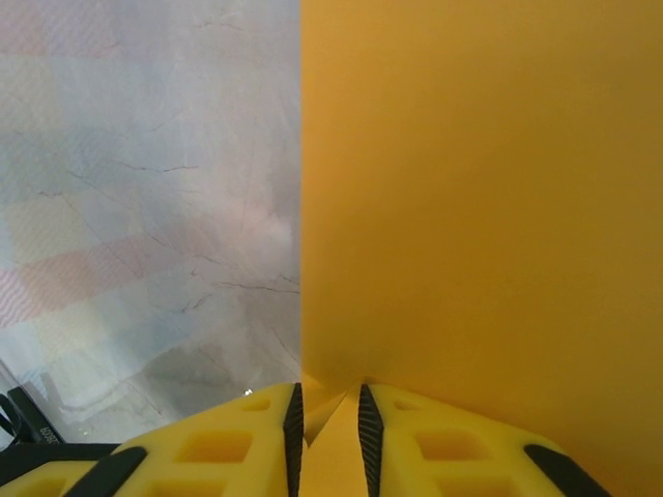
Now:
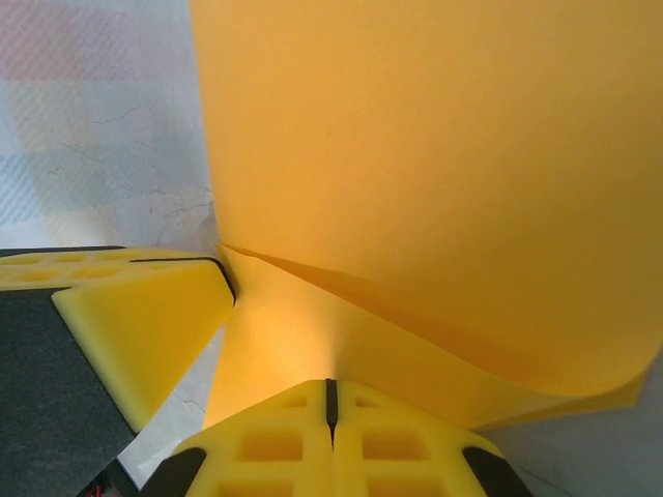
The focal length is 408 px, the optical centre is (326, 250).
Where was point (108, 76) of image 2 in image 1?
[152, 123]
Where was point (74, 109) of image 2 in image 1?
[92, 141]
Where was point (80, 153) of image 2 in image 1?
[93, 188]
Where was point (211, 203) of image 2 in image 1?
[287, 291]
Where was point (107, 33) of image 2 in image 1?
[159, 79]
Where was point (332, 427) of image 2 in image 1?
on the gripper
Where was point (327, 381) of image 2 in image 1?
on the gripper
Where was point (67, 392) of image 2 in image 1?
out of view
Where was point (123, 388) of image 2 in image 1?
out of view
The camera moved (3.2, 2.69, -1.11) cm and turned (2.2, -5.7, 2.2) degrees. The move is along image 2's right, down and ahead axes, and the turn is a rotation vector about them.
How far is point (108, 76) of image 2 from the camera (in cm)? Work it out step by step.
Same point in image 1: (152, 123)
Lens distortion: small
Without the rotation = (152, 123) rotated by (-2.2, 5.7, -2.2) degrees = (196, 150)
Parallax in x = 196 − 108 = 88 px
Pixels from centre = 196 − 326 = -130 px
Depth = (focal length × move right − pixels from centre × move ahead) / parallax = (408 × 3.2 − (-130) × (-1.11)) / 88 = (1305.6 − 144.3) / 88 = 1161.3 / 88 = 13.2 cm
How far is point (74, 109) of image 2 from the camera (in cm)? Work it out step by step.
Same point in image 1: (92, 141)
Lens distortion: small
Without the rotation = (92, 141) rotated by (-2.2, 5.7, -2.2) degrees = (142, 170)
Parallax in x = 142 − 74 = 68 px
Pixels from centre = 142 − 326 = -184 px
Depth = (focal length × move right − pixels from centre × move ahead) / parallax = (408 × 3.2 − (-184) × (-1.11)) / 68 = (1305.6 − 204.24) / 68 = 1101.36 / 68 = 16.2 cm
